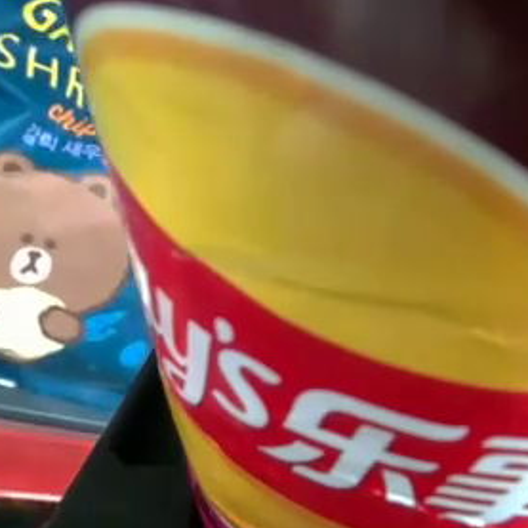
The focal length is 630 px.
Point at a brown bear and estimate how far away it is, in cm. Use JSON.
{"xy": [27, 237], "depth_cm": 26.3}
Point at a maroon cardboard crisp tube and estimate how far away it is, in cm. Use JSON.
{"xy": [527, 182], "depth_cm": 3.9}
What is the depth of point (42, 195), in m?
0.262
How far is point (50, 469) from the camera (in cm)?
31.7
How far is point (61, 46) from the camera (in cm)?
26.7
